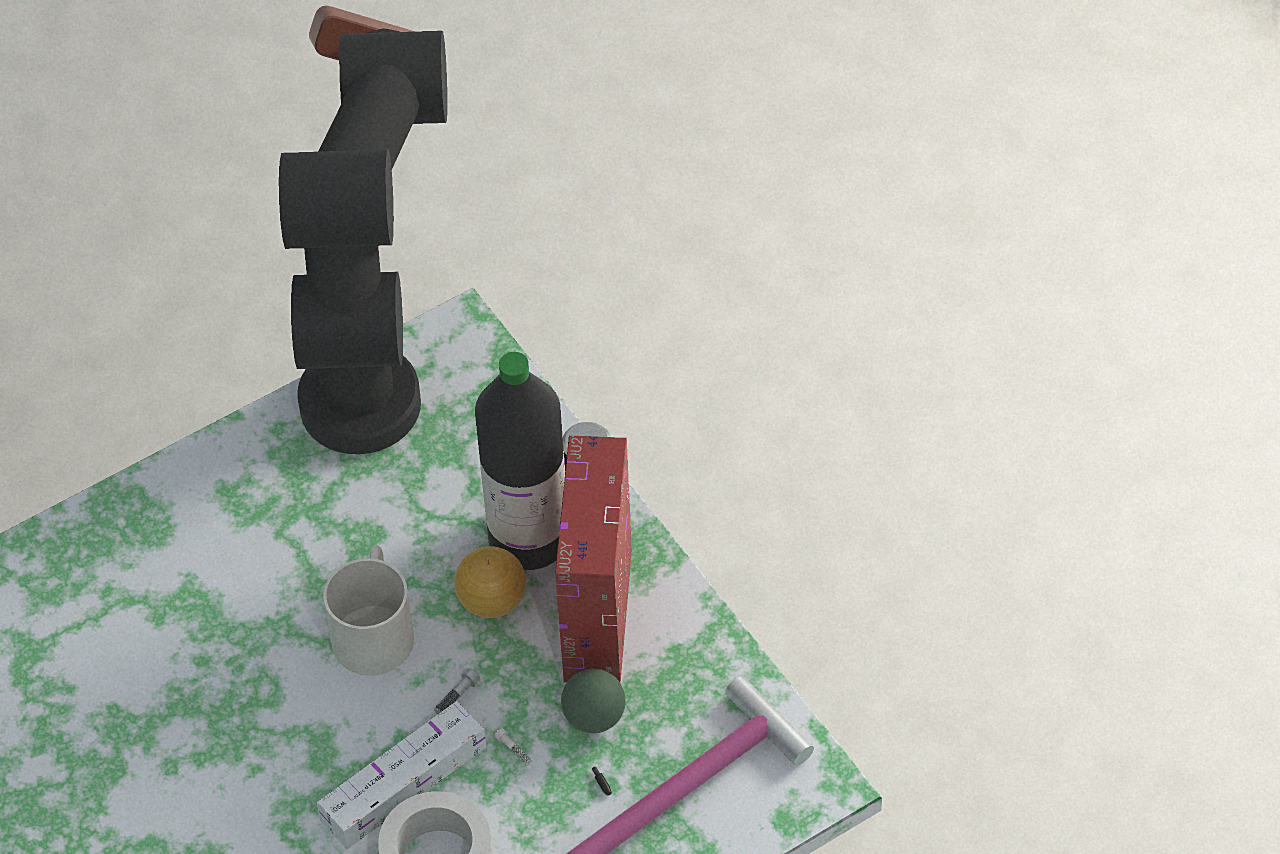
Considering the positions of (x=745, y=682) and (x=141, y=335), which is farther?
(x=141, y=335)

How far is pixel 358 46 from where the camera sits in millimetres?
3791

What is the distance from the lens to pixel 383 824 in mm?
3496

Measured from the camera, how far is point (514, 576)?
365.3 cm

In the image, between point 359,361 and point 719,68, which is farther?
point 719,68

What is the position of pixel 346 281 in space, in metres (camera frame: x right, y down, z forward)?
(-0.309, -0.153, 3.661)

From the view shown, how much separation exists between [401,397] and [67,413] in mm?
975

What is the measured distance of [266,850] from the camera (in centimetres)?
353.7

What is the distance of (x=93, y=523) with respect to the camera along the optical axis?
377.7cm

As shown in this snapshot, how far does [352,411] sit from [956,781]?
974 mm

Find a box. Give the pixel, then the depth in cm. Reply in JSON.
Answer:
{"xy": [594, 555], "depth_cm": 348.6}

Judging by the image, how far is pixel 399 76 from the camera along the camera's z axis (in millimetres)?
3772

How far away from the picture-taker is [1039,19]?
502.9 cm

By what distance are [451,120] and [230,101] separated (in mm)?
320

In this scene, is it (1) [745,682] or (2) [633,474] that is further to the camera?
(2) [633,474]

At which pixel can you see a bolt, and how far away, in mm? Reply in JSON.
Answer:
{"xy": [507, 741], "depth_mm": 3593}

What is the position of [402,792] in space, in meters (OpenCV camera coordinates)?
(-0.241, 0.371, 3.537)

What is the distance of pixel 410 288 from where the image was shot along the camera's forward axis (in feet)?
15.64

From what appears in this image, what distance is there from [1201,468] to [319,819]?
59.21 inches
